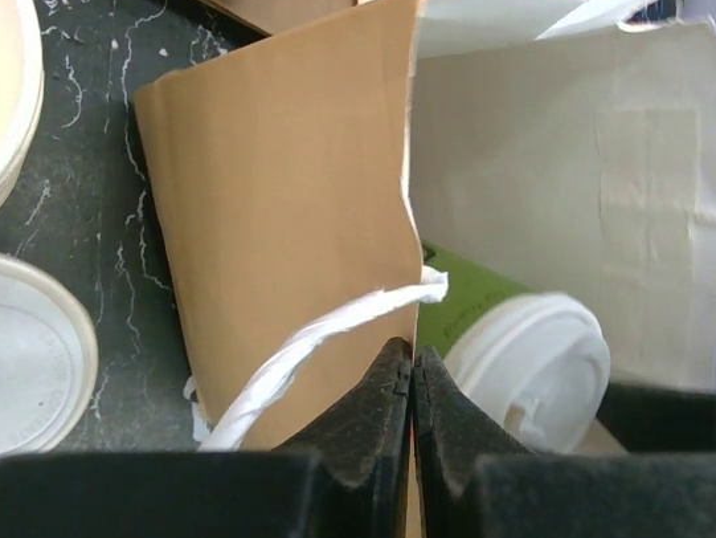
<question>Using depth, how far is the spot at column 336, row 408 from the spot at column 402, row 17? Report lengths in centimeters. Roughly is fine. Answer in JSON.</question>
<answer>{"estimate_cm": 9}</answer>
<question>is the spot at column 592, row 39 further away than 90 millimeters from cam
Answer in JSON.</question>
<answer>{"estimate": true}</answer>
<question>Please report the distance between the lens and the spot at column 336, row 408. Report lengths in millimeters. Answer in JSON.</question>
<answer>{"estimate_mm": 99}</answer>
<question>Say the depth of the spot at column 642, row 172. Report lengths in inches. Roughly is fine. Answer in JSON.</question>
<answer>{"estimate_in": 9}</answer>
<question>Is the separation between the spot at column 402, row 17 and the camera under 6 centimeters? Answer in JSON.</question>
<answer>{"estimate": false}</answer>
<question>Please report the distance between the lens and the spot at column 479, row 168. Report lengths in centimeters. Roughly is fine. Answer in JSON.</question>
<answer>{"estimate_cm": 30}</answer>
